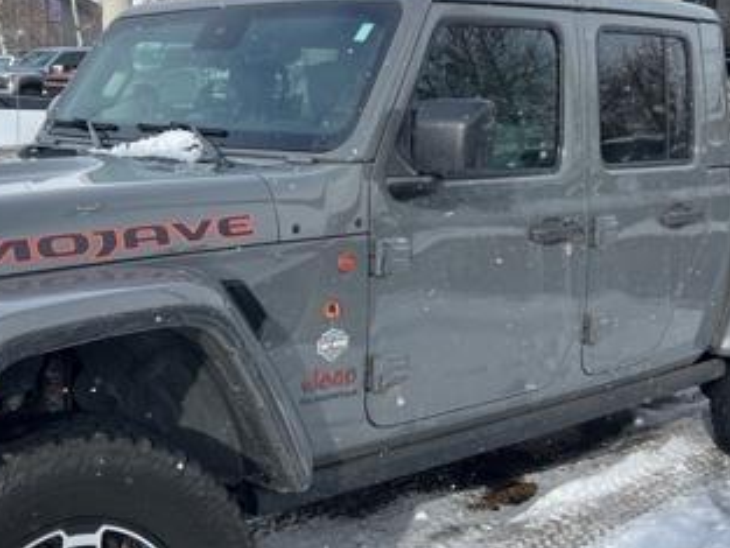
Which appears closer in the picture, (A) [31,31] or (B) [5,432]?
(B) [5,432]

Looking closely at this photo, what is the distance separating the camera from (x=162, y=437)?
2763mm

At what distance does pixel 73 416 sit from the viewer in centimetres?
264

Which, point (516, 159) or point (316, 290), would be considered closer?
point (316, 290)

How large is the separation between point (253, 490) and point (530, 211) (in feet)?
4.27

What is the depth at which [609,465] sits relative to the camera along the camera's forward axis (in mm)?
5219

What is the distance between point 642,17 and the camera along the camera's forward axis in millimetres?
4374

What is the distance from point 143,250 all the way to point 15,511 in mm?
719

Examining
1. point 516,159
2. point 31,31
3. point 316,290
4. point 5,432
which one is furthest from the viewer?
point 31,31

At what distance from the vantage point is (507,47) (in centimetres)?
379

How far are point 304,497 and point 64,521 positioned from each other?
2.94 feet

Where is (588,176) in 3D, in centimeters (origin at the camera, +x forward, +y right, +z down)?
(399, 75, -33)

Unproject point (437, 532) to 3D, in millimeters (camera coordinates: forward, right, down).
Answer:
(4335, 271, 981)

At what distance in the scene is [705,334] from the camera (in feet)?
15.6

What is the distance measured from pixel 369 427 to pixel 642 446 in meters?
2.54

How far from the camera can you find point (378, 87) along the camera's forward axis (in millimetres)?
3338

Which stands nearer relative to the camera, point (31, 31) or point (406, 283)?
point (406, 283)

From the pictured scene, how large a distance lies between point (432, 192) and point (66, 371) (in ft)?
3.98

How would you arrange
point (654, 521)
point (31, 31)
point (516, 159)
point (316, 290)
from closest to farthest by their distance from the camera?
point (316, 290), point (516, 159), point (654, 521), point (31, 31)

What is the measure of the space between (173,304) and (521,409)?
1660 mm

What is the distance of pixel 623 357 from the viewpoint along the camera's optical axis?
14.1ft

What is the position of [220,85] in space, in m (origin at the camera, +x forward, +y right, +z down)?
(3.64, -0.47, -0.61)

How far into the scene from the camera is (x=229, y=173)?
3.09 meters
